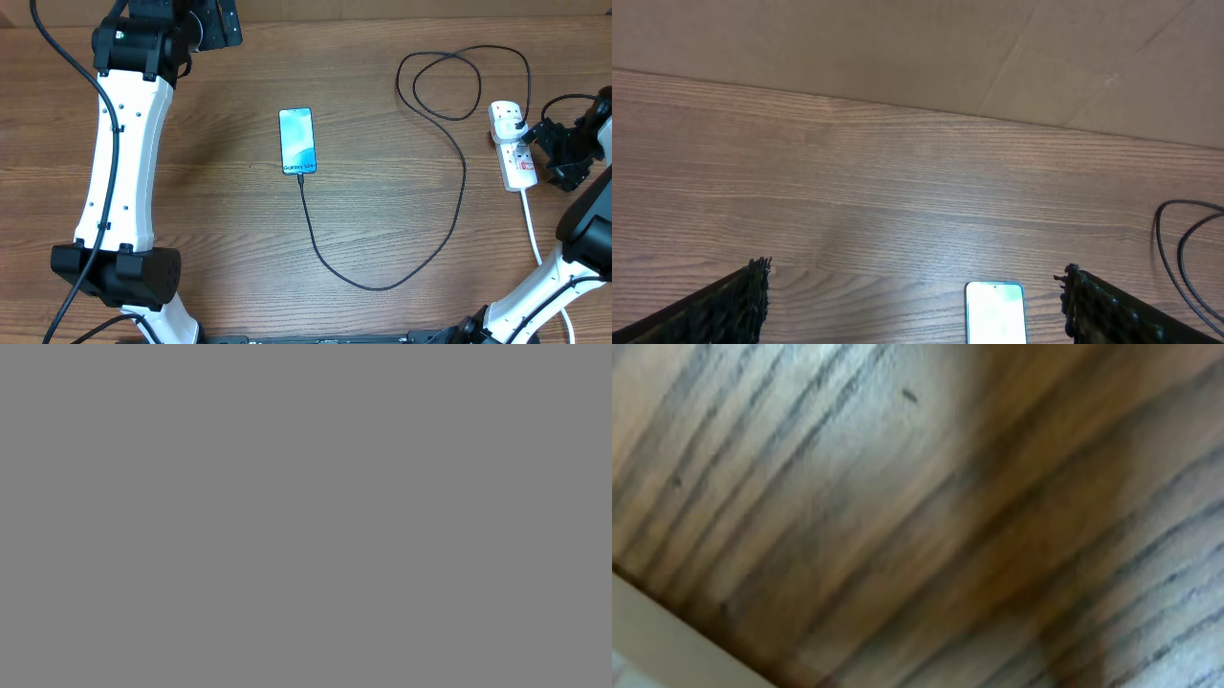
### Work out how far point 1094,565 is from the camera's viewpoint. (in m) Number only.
0.099

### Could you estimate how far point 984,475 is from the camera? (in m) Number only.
0.095

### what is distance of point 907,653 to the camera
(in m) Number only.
0.106

